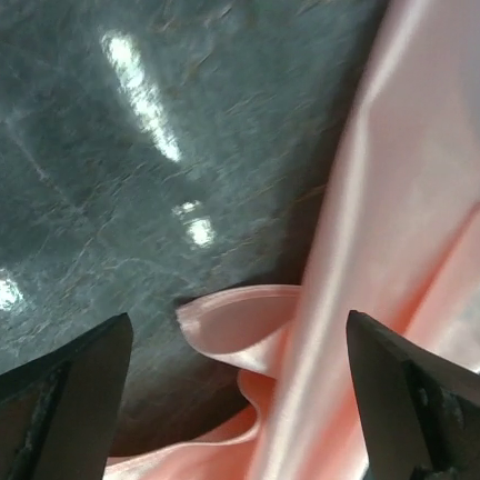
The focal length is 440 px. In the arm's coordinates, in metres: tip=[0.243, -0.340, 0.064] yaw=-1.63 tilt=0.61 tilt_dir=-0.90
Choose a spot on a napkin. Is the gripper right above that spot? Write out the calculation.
Napkin: at (403, 233)
Where the gripper would land: (183, 261)
Offset right in the picture ~ 0.121 m
Offset up in the picture ~ -0.007 m, after correcting for the viewing angle (in raw pixels, the point is above the landing spot)
Picture right, in the arm's axes = (cos(yaw), sin(yaw)) = (cos(-1.63), sin(-1.63)) = (-0.059, -0.998)
Picture up, in the arm's axes = (-sin(yaw), cos(yaw)) = (0.998, -0.059)
Move = offset right * picture right + offset up * picture up = 0.121 * (-0.059, -0.998) + (-0.007) * (0.998, -0.059) = (-0.014, -0.120) m
Goal = tip + move = (0.243, -0.340) + (-0.014, -0.120) = (0.229, -0.460) m
Distance to move = sqrt((-0.014)**2 + (-0.120)**2) = 0.121 m
Lined up (within 0.02 m)? 0.121 >= 0.02, so no
